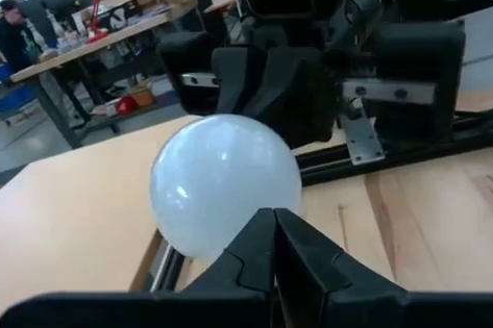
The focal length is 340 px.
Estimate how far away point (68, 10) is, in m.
2.569
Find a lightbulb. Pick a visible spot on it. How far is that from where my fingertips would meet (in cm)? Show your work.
Where the fingertips would meet: at (274, 222), depth ≈ 11.0 cm
Lightbulb: at (224, 169), depth ≈ 12.9 cm
Ahead = object depth − fingertip depth = 12.9 − 11.0 = 1.9 cm
Right of the fingertips ≈ -1.7 cm
Down from the fingertips ≈ -1.7 cm
Distance = √(ahead² + right² + down²) = √(1.9² + (-1.7)² + (-1.7)²) = 3.1 cm
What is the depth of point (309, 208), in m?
0.518
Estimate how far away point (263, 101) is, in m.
0.179
